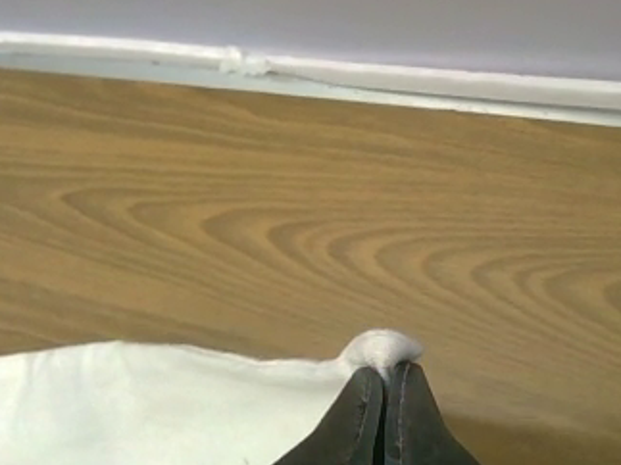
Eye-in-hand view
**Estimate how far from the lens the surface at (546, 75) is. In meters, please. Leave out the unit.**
0.279

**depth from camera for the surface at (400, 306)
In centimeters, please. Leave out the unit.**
27.1

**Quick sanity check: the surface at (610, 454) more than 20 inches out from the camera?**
nope

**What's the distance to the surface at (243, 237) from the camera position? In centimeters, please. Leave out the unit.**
32.0

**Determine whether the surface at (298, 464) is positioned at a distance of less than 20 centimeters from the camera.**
yep

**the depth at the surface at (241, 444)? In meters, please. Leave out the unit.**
0.278

